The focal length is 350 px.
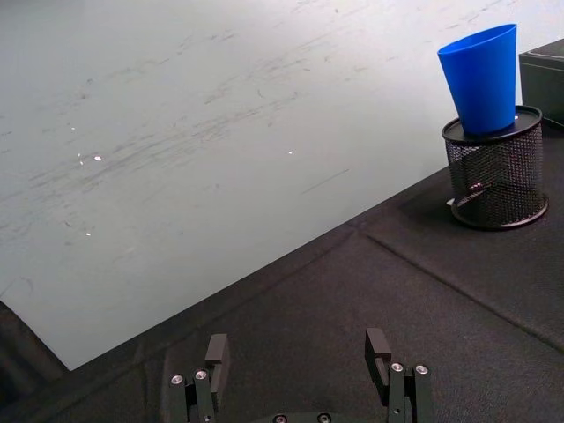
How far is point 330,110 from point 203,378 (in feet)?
2.07

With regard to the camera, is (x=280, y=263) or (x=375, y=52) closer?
(x=280, y=263)

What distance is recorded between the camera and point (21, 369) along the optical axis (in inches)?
23.58

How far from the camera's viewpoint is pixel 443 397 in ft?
0.75

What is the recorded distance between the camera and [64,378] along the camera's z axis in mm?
397

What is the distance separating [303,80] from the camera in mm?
665

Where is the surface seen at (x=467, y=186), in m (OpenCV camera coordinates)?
(0.188, -0.020, 0.354)

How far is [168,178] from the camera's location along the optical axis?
0.65m

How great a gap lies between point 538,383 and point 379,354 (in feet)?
0.44

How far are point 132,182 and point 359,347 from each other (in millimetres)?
509

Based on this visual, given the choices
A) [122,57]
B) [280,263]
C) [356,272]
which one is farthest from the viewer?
[122,57]

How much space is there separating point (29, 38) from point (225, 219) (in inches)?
16.94

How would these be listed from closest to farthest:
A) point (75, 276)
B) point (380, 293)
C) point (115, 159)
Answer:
point (380, 293) → point (115, 159) → point (75, 276)

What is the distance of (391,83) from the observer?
72.3 centimetres

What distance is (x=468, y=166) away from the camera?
1.125 ft

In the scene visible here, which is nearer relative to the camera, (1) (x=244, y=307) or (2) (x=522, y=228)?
(2) (x=522, y=228)

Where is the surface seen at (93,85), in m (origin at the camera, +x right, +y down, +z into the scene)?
(-0.312, -0.198, 0.566)

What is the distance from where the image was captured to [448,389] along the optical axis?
0.754ft

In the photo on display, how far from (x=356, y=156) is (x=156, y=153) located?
1.339ft

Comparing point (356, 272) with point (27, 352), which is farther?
point (27, 352)

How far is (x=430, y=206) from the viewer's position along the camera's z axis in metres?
0.43

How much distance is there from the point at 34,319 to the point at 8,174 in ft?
0.92

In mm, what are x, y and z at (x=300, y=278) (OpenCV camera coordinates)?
(19, 83, 399)
